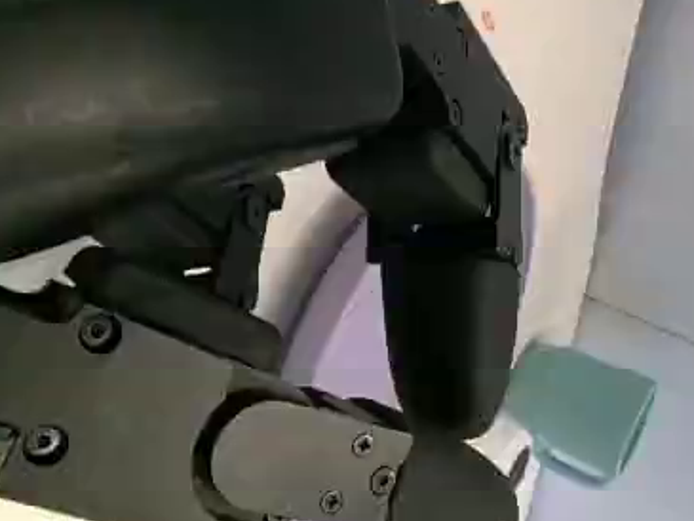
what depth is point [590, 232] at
59.6 centimeters
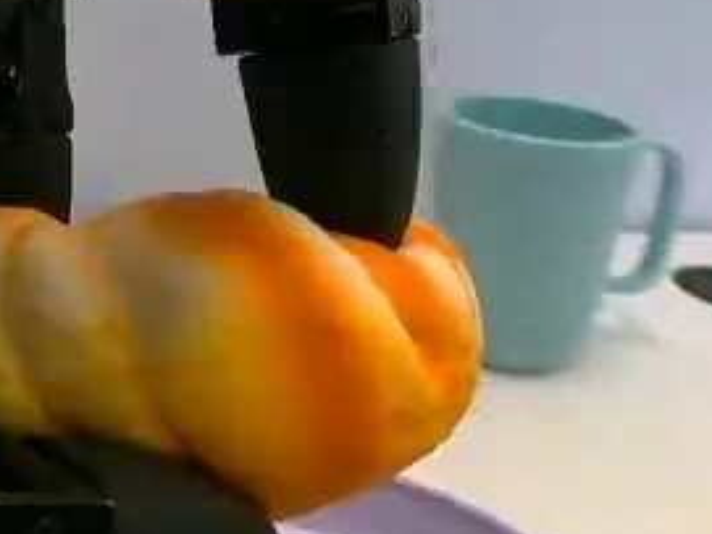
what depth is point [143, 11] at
44.1 centimeters
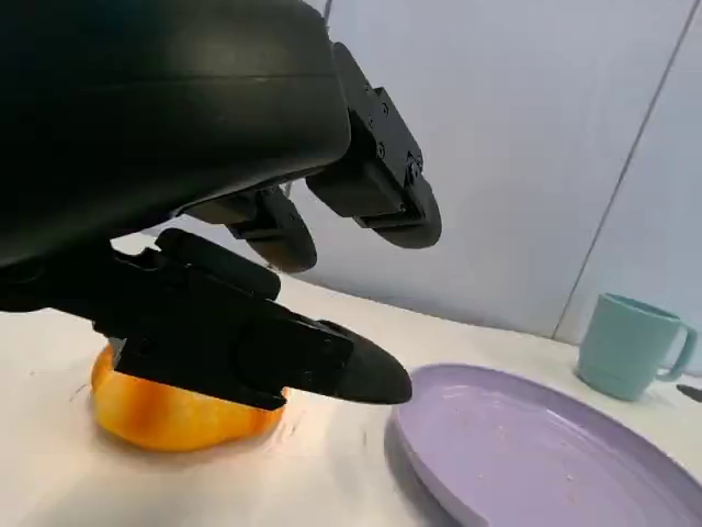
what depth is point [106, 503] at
19.0 centimeters
